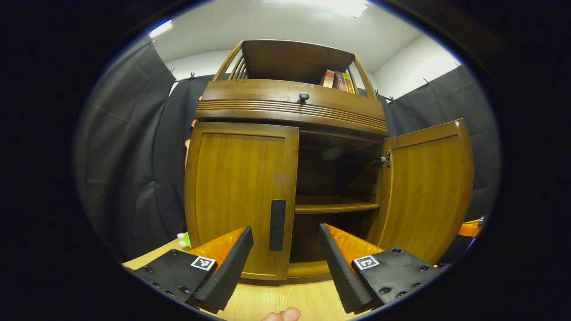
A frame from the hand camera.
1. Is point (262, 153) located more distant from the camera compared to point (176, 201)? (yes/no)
No
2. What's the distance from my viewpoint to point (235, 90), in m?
0.337
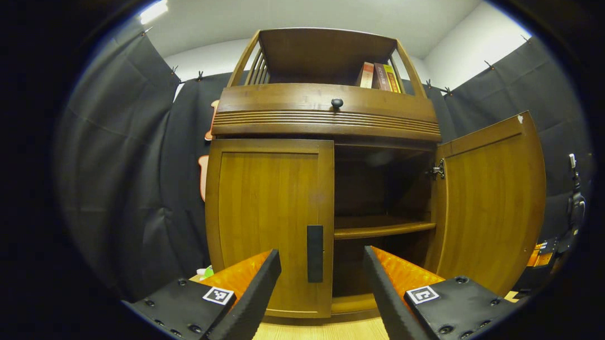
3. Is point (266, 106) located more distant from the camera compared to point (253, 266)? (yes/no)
Yes
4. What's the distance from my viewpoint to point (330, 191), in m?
0.355
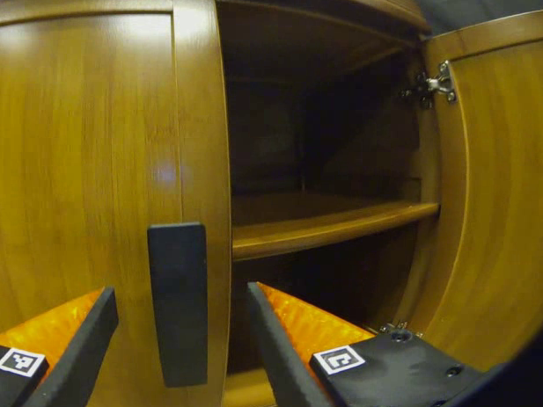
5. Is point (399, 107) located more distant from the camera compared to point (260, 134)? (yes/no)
No
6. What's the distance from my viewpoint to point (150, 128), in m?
0.154
